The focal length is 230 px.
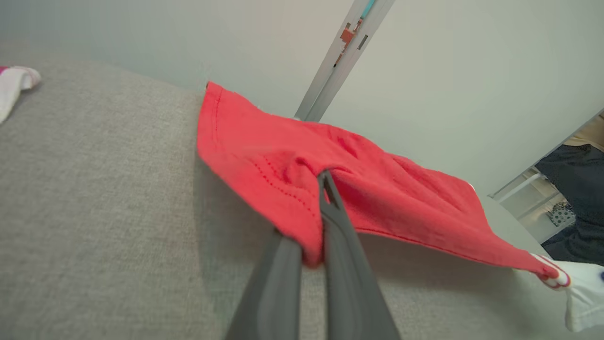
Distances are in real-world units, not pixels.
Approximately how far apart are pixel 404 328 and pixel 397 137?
0.659 meters

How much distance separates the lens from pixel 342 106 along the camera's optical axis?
645 mm

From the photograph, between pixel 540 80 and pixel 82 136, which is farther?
pixel 540 80

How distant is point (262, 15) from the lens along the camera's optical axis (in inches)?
18.85

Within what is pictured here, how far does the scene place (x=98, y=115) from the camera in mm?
179

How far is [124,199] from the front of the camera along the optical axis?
0.459 feet

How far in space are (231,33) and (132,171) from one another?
1.448ft

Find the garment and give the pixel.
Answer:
(378,198)

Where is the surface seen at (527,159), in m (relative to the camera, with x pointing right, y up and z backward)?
(0.930, 0.013, -0.913)

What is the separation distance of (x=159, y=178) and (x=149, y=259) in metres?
0.059

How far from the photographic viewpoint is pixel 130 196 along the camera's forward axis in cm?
14.2

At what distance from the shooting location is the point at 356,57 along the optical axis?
56.3 centimetres

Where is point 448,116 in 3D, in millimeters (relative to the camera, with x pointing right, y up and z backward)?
(462, 146, -714)

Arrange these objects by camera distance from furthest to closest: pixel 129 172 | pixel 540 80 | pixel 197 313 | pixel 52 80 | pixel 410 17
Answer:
1. pixel 540 80
2. pixel 410 17
3. pixel 52 80
4. pixel 129 172
5. pixel 197 313

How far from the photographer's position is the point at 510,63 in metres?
0.623

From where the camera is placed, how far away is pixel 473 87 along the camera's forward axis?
2.161ft

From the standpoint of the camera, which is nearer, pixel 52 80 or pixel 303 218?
pixel 303 218

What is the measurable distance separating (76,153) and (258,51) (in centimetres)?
45.5
